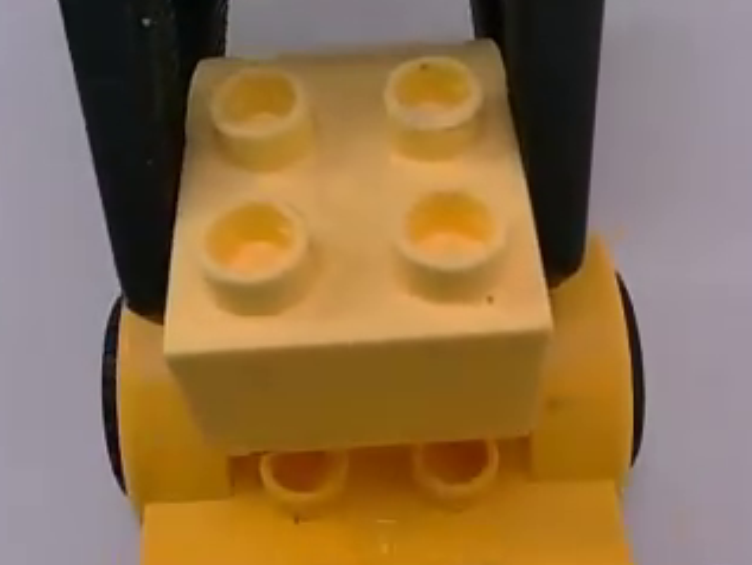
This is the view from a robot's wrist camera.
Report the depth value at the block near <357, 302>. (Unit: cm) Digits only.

8.4

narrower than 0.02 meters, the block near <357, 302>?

no

